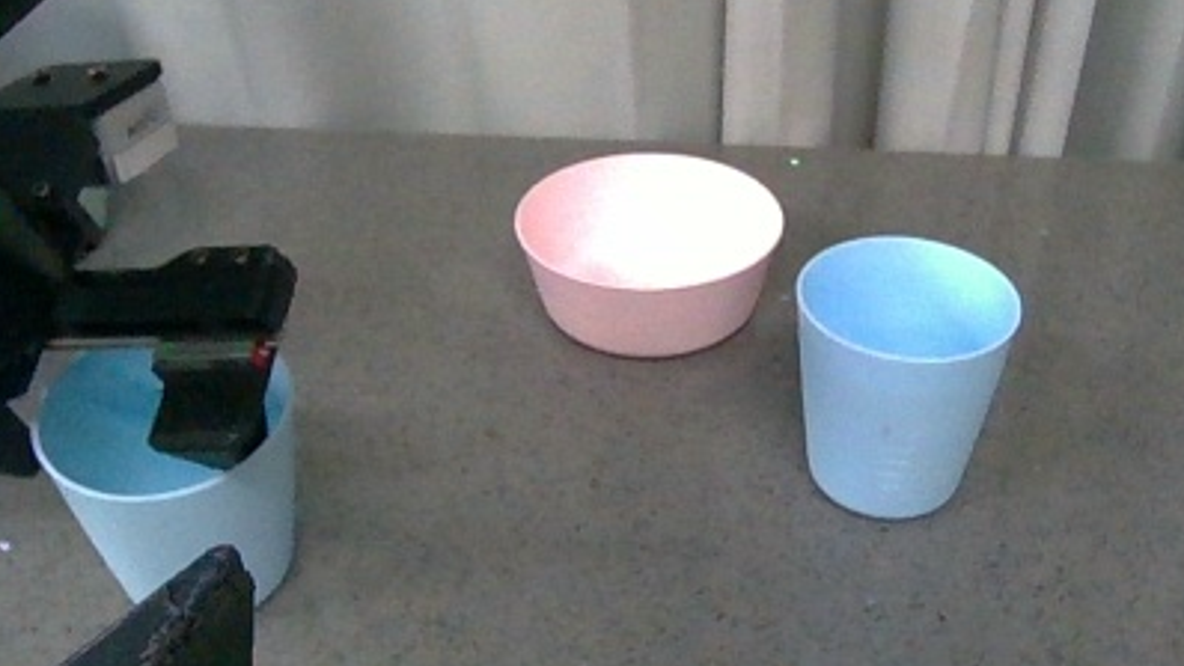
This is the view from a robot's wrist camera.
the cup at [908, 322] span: 0.103 m.
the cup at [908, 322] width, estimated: 0.067 m.
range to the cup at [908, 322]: 0.458 m.
